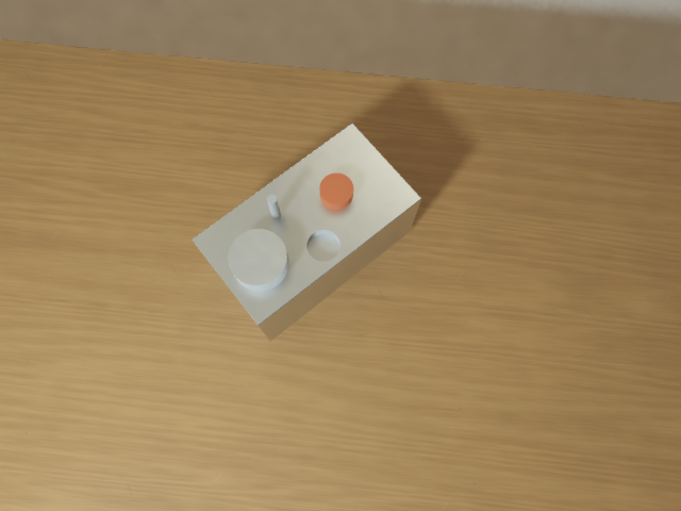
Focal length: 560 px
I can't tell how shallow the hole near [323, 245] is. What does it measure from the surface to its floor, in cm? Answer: 1.0cm
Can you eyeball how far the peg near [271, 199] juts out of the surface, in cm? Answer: 3.1cm
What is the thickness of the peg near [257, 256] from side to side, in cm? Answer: 4.1cm
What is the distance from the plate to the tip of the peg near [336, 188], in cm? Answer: 1.1cm
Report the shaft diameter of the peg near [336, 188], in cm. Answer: 2.5cm
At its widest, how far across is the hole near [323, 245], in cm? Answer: 2.4cm
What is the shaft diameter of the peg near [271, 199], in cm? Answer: 0.7cm
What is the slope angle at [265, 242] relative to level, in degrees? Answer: 0°
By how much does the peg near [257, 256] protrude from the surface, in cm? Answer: 1.7cm
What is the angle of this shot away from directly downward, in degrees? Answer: 17°
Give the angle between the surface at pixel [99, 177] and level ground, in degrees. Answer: 0°
